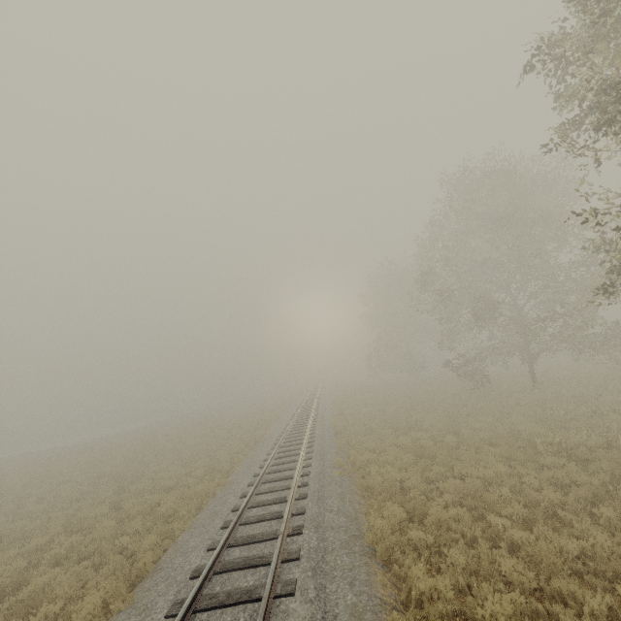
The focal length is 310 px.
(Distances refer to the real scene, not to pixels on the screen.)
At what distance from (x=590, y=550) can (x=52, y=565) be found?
14.3m

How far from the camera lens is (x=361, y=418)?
23.0 m

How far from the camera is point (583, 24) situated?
242 inches

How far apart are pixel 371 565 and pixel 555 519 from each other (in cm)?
501

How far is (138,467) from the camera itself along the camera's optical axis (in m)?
20.8

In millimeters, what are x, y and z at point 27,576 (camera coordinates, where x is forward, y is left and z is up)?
(9070, 8262, -7781)

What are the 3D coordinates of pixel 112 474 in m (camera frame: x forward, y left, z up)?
(19.70, 12.59, -10.44)

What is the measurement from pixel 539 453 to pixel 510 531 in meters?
6.11

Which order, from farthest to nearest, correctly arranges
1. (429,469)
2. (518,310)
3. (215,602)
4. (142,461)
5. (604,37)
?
(518,310)
(142,461)
(429,469)
(604,37)
(215,602)

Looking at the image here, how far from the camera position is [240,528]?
8930 millimetres

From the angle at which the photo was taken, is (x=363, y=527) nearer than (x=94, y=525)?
Yes

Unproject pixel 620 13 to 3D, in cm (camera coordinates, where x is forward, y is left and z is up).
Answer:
(516, -516, 495)

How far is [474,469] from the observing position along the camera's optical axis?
11250 millimetres

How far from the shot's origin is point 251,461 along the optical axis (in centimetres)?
1650

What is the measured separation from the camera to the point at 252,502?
10.5m

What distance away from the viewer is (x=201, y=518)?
413 inches

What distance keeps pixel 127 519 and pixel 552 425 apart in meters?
18.3

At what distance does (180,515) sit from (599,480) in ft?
43.6

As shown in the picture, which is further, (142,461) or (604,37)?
(142,461)

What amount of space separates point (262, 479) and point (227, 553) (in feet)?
15.9

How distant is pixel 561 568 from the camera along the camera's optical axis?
5902mm

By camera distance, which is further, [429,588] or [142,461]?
[142,461]

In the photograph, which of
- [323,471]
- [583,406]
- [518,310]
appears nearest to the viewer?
[323,471]
